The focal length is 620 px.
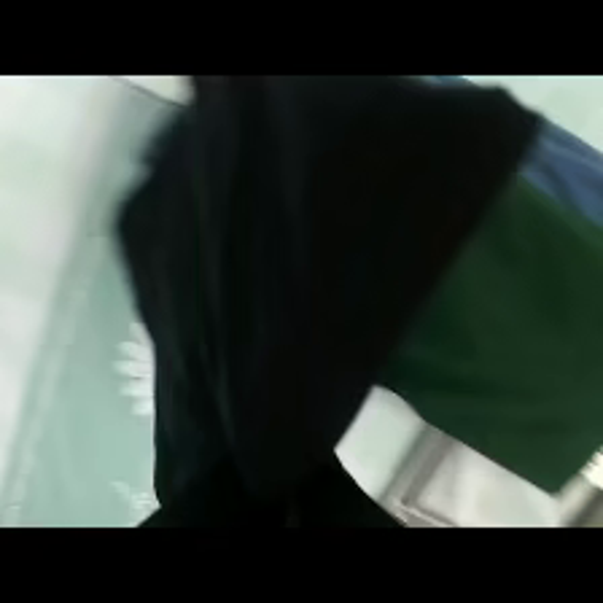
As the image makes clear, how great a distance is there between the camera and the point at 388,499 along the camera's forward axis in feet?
1.662

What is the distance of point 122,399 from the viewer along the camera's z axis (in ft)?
1.787

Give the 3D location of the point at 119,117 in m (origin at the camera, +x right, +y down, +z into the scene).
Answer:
(-0.108, -0.166, 0.470)

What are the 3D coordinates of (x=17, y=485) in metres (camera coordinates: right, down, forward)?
(-0.239, 0.148, 0.605)

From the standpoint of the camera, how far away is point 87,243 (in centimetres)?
50.9

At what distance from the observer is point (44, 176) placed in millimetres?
504

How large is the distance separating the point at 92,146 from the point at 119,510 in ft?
1.080

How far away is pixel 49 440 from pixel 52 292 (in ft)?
0.476

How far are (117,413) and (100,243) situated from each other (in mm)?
152

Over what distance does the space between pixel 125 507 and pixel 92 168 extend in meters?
0.309

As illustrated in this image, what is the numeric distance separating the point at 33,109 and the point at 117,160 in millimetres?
82

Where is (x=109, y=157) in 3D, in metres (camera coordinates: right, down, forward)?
(-0.119, -0.139, 0.482)

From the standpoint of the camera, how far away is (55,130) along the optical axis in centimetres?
49.0

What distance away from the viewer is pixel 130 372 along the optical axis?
21.01 inches

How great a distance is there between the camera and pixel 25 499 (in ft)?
1.993

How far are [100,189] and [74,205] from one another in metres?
0.029

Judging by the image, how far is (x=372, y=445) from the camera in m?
0.498

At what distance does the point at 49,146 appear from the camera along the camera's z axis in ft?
1.626
